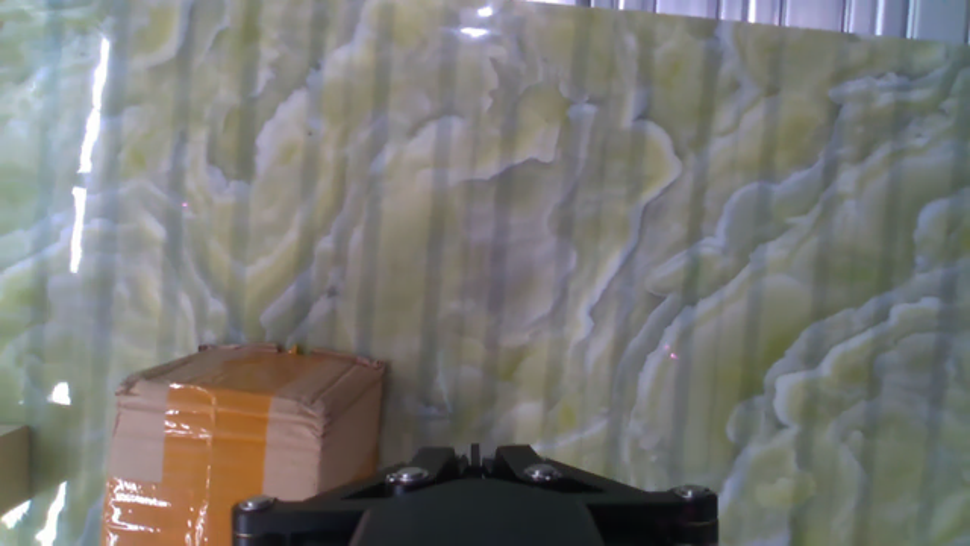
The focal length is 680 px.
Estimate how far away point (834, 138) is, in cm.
41.5
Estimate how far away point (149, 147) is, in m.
0.409
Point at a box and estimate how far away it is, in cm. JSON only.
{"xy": [247, 422], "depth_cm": 30.2}
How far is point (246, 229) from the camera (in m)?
0.412
